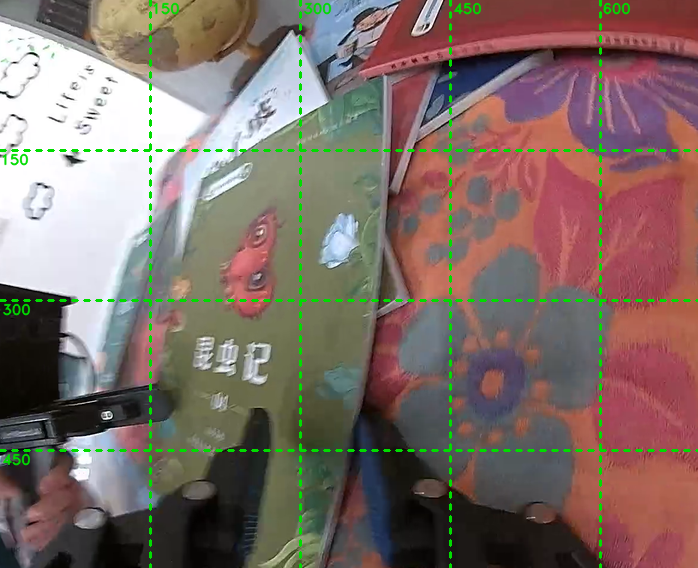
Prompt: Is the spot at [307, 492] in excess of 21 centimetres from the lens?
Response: No

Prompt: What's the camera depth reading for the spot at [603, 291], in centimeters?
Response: 8.4 centimetres

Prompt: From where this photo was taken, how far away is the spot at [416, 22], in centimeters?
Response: 16.6 centimetres

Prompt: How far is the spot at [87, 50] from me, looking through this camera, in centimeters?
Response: 45.7 centimetres

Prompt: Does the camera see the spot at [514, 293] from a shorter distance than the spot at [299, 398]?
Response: Yes

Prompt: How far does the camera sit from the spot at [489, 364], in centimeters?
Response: 10.1 centimetres

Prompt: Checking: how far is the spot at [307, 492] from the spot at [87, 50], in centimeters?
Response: 78.9 centimetres

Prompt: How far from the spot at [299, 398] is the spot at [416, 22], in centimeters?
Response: 20.4 centimetres

